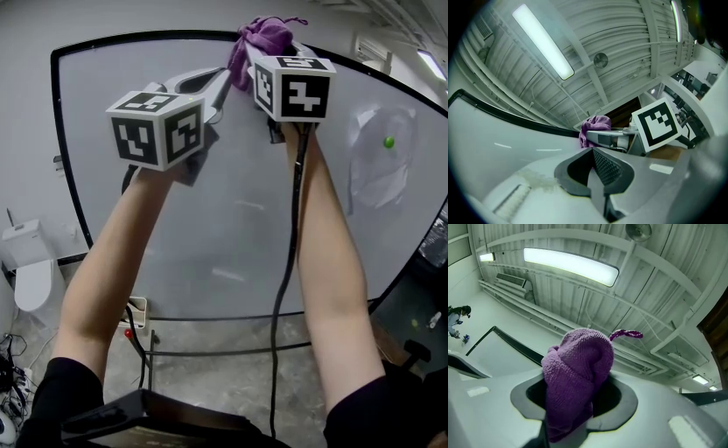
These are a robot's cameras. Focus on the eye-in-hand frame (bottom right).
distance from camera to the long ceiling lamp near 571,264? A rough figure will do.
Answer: 0.66 metres.
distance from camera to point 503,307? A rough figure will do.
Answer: 1.66 metres.
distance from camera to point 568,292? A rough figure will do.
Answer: 1.32 metres.
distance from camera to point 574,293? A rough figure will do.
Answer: 1.30 metres.
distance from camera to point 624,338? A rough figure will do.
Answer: 1.68 metres.
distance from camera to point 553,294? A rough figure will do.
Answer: 1.45 metres.
